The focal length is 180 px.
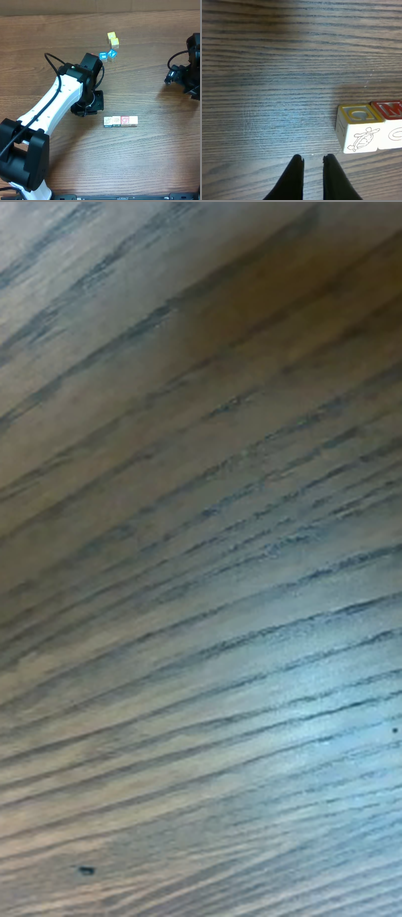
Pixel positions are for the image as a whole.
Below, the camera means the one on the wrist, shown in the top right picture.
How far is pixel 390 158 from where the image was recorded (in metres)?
0.201

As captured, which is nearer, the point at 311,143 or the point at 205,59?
the point at 205,59

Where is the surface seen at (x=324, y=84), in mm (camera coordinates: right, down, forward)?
(19, -13, 149)

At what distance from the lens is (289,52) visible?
0.134 m

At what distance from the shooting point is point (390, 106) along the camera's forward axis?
0.153m

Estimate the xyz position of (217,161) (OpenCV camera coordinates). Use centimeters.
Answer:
(-8.2, 6.0, 17.8)

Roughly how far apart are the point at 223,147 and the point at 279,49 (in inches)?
4.15

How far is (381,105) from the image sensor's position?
155mm

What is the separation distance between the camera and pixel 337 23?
12.7 cm

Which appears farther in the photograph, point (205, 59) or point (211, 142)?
point (211, 142)

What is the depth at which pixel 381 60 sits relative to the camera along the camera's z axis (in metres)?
0.143

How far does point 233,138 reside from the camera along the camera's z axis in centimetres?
16.6

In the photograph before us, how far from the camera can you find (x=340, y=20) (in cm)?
12.6

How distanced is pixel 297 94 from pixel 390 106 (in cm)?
8.1

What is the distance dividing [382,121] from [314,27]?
0.288 ft

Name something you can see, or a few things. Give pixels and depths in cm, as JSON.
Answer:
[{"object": "end block", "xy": [358, 128], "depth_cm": 13.6}]

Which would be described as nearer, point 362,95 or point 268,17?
point 268,17

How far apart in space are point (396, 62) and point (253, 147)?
149 millimetres
